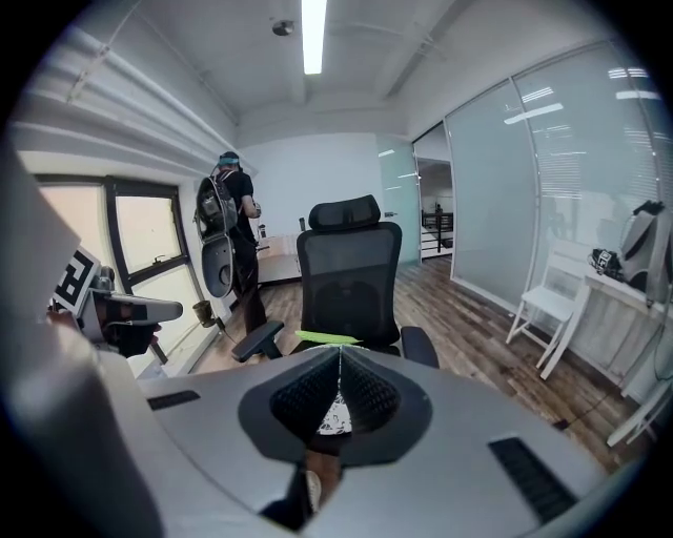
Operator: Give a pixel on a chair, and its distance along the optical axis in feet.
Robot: (347, 276), 2.4 ft
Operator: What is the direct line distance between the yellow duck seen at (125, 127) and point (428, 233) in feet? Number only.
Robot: Yellow duck not found
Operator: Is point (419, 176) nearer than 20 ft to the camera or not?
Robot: Yes
